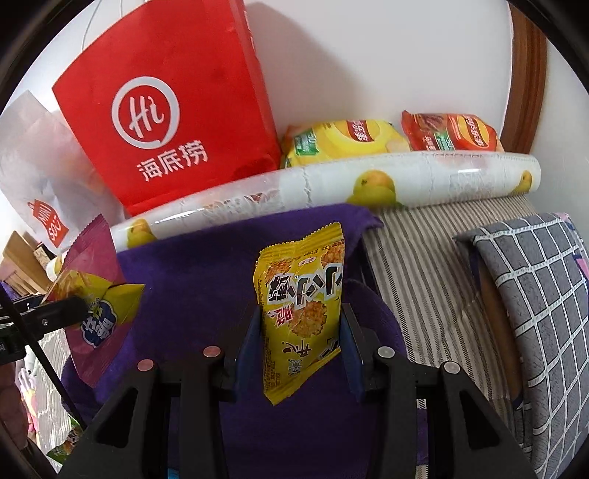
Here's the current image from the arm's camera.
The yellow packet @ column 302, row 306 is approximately 37 mm in width.
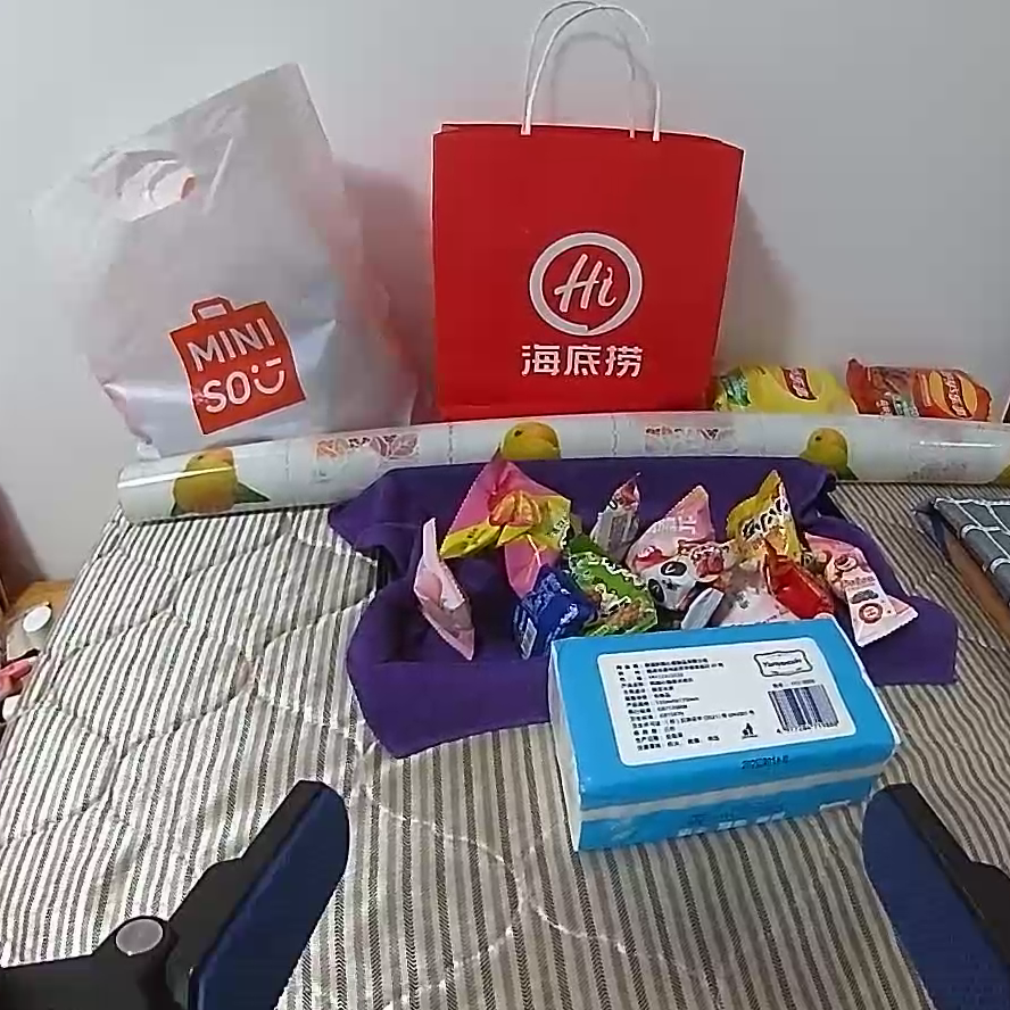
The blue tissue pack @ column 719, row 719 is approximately 98 mm in width.
